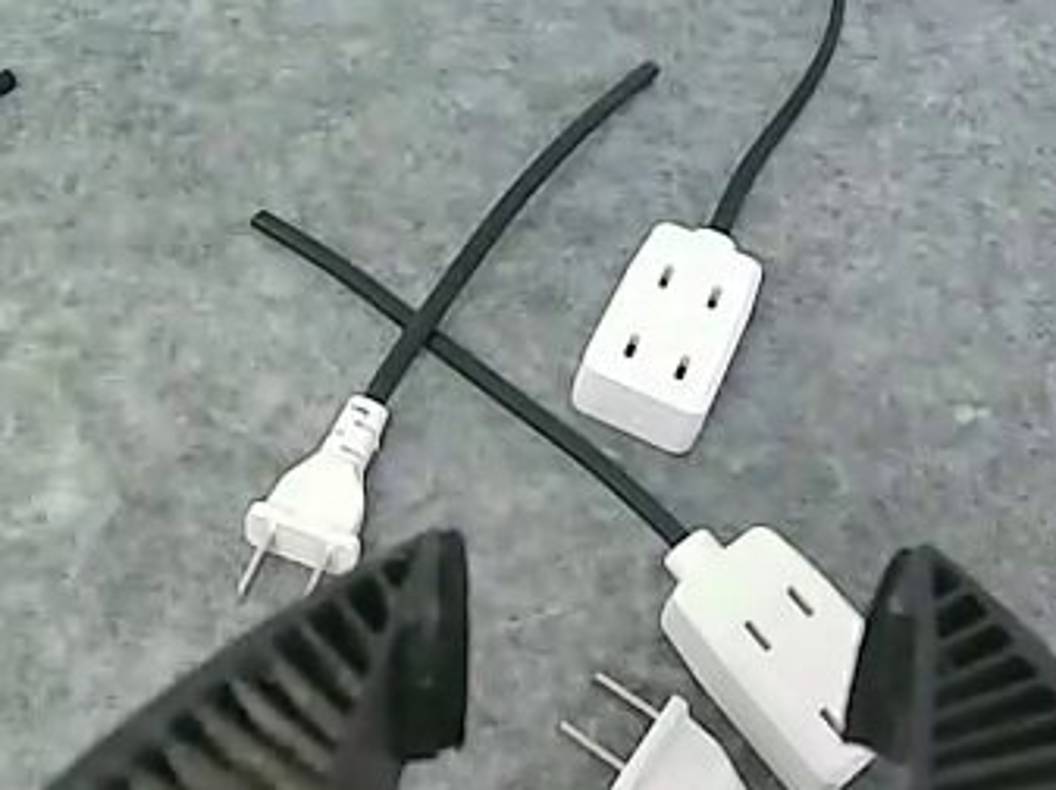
The longest measurement of the socket at column 672, row 333 is around 5 cm.
The real width of the socket at column 672, row 333 is roughly 3 cm.
The socket at column 672, row 333 and the loose plug at column 311, row 509 are 9 cm apart.
